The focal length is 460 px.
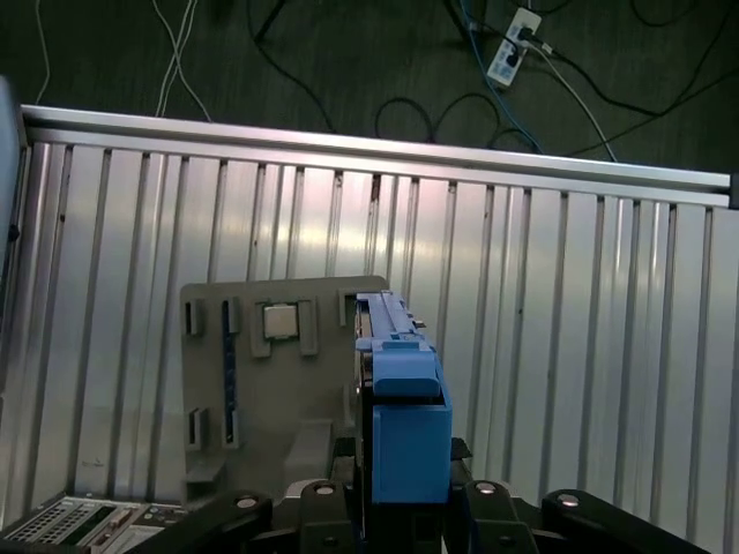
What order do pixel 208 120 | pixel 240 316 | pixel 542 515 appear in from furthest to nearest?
pixel 208 120 > pixel 240 316 > pixel 542 515

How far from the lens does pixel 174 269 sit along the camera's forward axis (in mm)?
470

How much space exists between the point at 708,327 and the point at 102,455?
2.112ft

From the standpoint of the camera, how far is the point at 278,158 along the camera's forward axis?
47.6cm

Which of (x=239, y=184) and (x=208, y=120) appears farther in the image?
(x=208, y=120)

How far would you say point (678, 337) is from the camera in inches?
18.96

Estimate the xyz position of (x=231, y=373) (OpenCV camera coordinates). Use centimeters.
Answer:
(-13.4, 9.0, 45.3)

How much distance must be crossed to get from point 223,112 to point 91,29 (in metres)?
0.47

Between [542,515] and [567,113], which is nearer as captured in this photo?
[542,515]

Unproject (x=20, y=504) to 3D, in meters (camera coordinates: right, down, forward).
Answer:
(-0.346, 0.223, 0.453)

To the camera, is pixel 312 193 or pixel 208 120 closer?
pixel 312 193

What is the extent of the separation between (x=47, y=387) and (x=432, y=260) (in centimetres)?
41.2

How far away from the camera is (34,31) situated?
4.375ft

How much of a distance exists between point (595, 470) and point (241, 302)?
40.3cm

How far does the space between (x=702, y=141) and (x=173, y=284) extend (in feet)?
5.17

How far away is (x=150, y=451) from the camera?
1.505 feet

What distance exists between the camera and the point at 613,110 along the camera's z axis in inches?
53.76

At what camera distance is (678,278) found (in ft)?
1.59

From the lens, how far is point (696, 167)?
1371mm

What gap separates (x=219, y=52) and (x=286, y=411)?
1236mm

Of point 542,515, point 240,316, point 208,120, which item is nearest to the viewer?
point 542,515

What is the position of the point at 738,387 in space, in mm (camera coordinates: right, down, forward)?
(395, 112, 481)

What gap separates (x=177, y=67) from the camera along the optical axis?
132.8 centimetres
